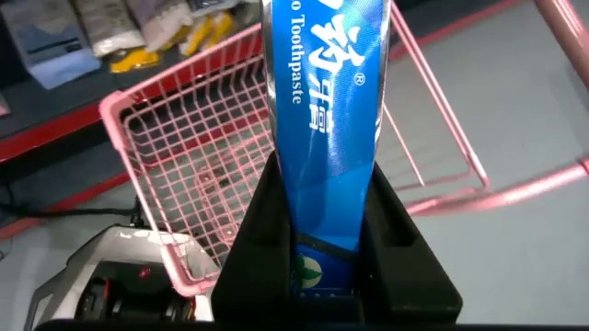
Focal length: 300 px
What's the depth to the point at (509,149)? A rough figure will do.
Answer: About 1.3 meters
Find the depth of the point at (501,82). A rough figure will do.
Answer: About 1.3 meters
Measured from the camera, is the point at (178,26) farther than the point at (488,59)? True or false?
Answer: False
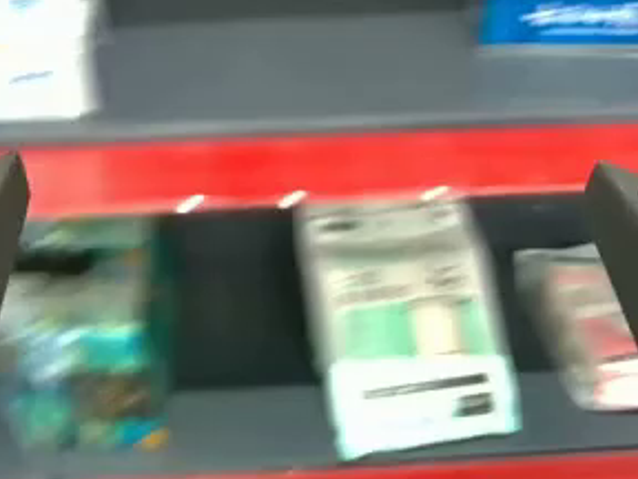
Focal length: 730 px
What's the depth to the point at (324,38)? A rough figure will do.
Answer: About 0.5 meters
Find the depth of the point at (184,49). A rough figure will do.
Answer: About 0.5 meters
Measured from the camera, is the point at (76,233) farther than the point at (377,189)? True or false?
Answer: True
